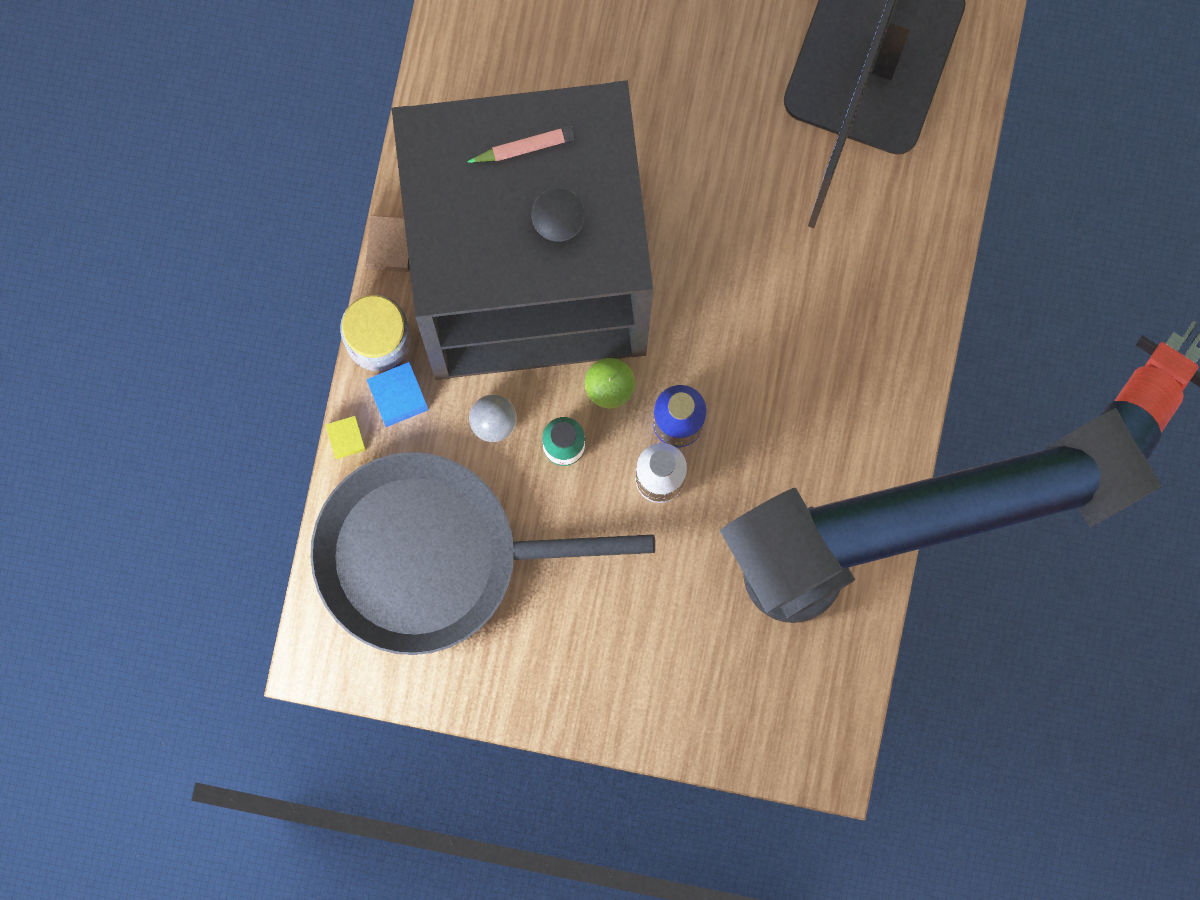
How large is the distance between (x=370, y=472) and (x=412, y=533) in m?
0.090

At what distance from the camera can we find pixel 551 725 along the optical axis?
14.377ft

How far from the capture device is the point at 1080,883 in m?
5.089

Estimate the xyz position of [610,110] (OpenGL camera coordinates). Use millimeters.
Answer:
(11, 362, -3950)

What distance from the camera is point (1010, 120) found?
17.094 feet

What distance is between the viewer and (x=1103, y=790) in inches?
200.92

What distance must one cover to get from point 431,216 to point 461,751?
134.6cm

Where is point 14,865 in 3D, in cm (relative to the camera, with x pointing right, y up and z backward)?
(-80.5, -57.1, -508.9)

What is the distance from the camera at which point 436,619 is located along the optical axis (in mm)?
4392

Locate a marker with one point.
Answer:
(527,145)

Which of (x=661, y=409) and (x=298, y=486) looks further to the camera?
(x=298, y=486)

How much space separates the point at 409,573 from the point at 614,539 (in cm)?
25.3

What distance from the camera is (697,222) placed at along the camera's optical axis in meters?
4.451

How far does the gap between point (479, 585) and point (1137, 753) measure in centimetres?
116.5

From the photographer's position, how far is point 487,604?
437.0cm

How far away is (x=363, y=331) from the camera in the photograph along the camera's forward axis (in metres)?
4.324

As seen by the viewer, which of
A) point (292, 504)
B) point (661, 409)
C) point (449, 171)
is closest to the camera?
point (449, 171)

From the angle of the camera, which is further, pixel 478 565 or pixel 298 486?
pixel 298 486

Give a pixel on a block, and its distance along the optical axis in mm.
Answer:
(397, 394), 4372 mm
